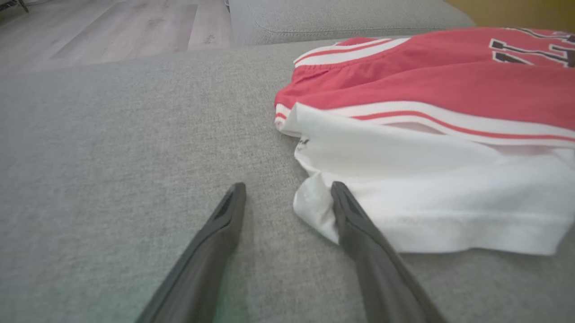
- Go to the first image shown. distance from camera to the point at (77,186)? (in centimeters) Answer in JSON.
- {"answer_cm": 10.5}
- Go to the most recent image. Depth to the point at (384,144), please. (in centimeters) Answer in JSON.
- {"answer_cm": 10.3}
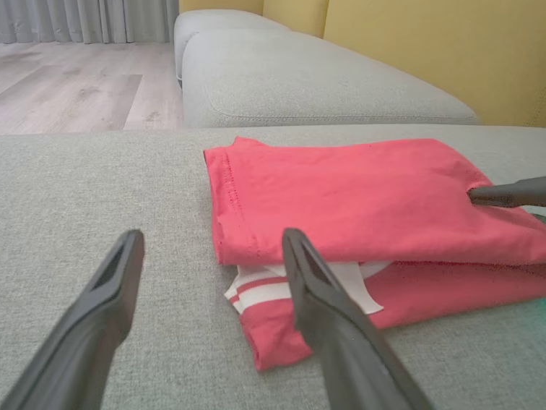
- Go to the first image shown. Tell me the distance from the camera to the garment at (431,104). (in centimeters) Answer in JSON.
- {"answer_cm": 12.1}
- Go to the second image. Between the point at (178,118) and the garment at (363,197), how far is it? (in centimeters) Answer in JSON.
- {"answer_cm": 143.2}
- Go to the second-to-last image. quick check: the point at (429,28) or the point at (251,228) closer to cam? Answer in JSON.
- {"answer": "point at (251,228)"}
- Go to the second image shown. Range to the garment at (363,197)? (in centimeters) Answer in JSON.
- {"answer_cm": 22.1}
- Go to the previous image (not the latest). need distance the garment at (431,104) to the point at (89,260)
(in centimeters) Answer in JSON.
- {"answer_cm": 17.9}
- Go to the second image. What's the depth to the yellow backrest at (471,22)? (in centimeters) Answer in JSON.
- {"answer_cm": 82.5}
